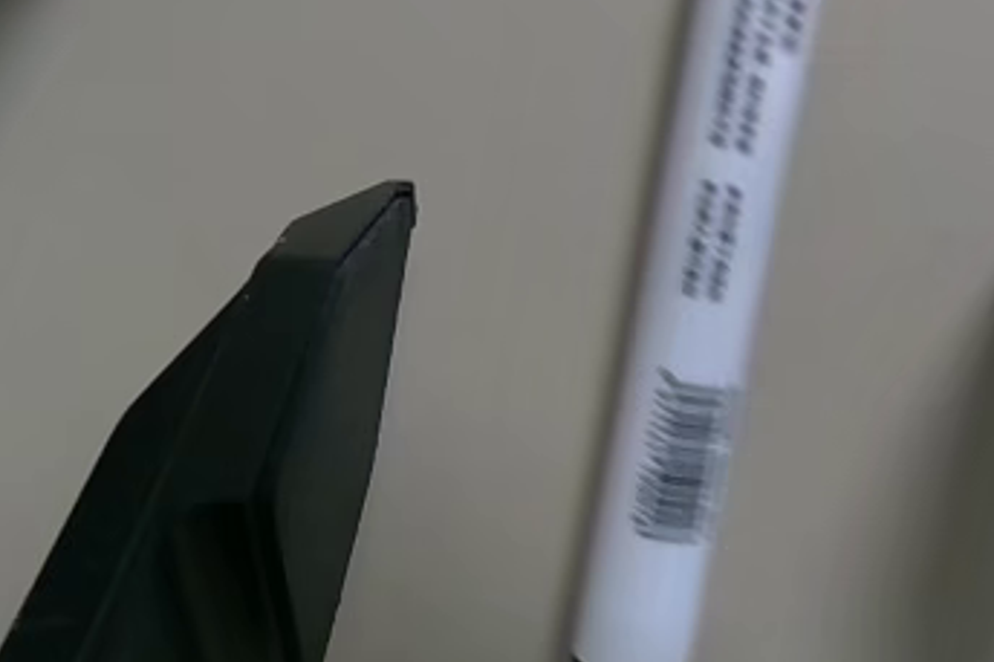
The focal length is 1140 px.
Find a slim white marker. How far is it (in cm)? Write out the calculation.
Location: (709, 235)
Opposite edges: (650, 204), (772, 227)
Apparent size = sqrt((772 - 650)^2 + (227 - 204)^2) = 124 px
Real size ≈ 1.5 cm
Distance = focal length * real size / apparent size = 1140 * 1.5 / 124 = 13.8 cm
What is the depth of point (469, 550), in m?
0.148
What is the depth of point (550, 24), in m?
0.139
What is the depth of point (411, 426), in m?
0.147
